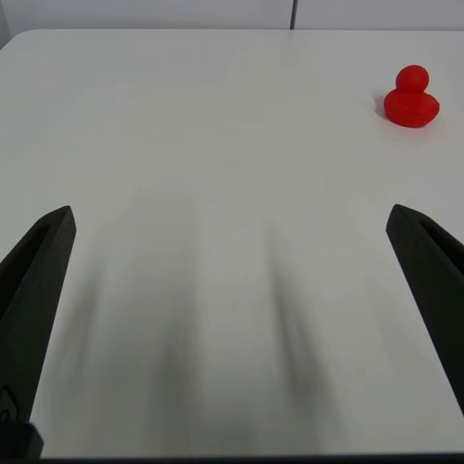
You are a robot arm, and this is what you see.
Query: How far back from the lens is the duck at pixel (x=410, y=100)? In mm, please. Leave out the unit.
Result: 358
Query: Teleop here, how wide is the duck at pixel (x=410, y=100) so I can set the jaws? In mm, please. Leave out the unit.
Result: 43
